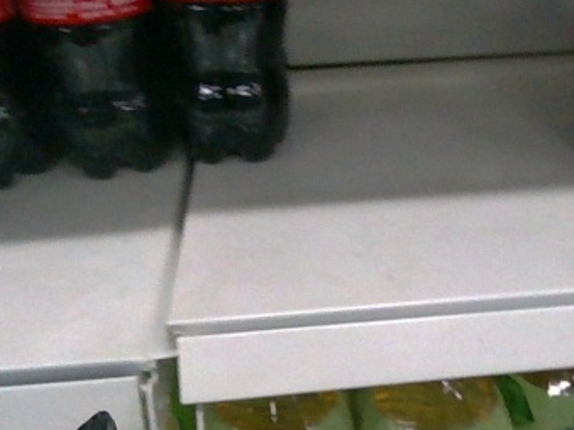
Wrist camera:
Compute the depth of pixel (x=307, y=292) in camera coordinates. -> 0.311 metres, roughly.
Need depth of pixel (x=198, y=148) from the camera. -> The depth is 0.448 metres.
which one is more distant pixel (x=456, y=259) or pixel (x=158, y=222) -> Pixel (x=158, y=222) is deeper.
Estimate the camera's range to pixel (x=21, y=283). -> 0.355 metres.
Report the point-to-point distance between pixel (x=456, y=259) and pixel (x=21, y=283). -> About 0.222 metres.
